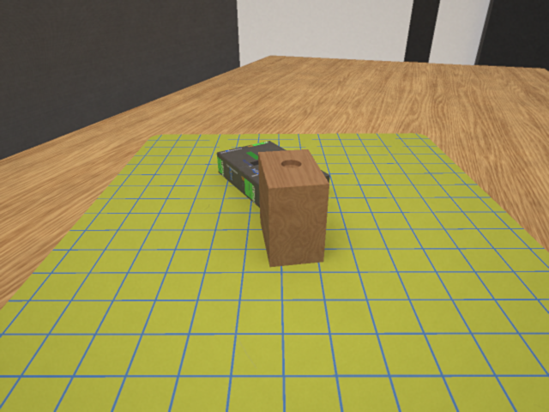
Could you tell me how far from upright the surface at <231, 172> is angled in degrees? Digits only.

0

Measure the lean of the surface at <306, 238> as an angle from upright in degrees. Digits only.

0

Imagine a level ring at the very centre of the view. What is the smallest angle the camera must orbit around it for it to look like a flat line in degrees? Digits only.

30

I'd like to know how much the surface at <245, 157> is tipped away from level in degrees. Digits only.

0

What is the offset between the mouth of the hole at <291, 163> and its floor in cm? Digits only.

0.4

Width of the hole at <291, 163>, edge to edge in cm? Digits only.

1.5

